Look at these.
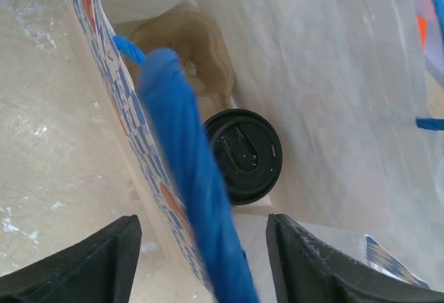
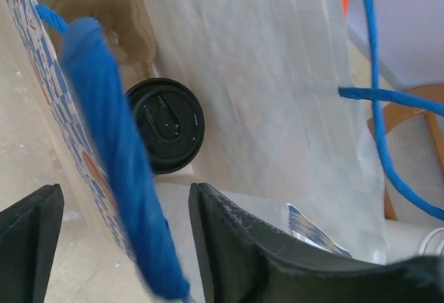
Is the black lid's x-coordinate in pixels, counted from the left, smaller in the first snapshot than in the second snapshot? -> No.
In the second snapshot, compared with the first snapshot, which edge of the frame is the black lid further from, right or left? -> Right.
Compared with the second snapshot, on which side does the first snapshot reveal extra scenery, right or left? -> Left.
